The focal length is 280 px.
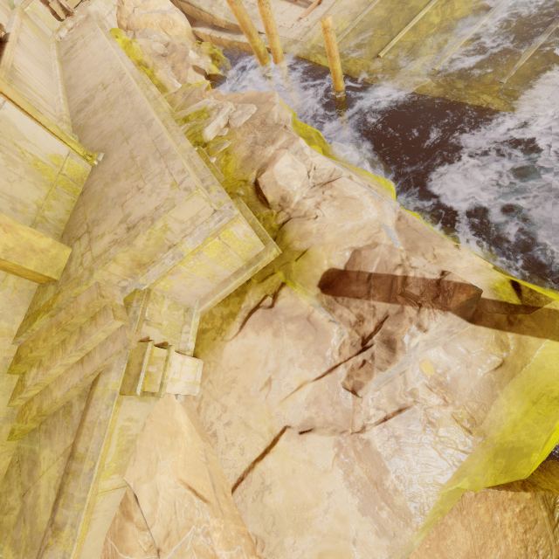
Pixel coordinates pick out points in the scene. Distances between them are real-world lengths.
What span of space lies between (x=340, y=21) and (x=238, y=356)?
403 inches

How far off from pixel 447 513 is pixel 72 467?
13.1 feet

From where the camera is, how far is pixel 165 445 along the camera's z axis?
331cm

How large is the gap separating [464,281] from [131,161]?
4.83 meters

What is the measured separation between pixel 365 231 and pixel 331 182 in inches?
46.5

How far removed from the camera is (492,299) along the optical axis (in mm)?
3553

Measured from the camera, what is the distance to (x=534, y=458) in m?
3.14

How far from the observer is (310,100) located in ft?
29.8

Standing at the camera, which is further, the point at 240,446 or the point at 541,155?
the point at 541,155

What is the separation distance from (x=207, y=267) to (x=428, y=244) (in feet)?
10.7

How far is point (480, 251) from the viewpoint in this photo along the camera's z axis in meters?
4.53

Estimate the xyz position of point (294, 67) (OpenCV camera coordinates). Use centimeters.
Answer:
(49, -686, 905)

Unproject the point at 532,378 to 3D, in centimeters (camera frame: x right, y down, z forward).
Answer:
(284, 111, 314)

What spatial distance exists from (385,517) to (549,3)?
10170 mm

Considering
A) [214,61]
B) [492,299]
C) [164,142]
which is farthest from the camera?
[214,61]

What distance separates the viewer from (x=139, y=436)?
331 cm

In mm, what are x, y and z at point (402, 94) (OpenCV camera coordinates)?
(2953, -4446, 6727)

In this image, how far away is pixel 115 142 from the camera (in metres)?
4.67

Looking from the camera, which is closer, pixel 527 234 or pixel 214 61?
pixel 527 234

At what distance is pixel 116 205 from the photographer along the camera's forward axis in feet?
12.5

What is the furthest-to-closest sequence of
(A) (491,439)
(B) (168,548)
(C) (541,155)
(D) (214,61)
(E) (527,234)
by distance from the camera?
(D) (214,61) → (C) (541,155) → (E) (527,234) → (A) (491,439) → (B) (168,548)

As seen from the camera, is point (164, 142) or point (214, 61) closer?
point (164, 142)

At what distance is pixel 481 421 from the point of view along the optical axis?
3.09m
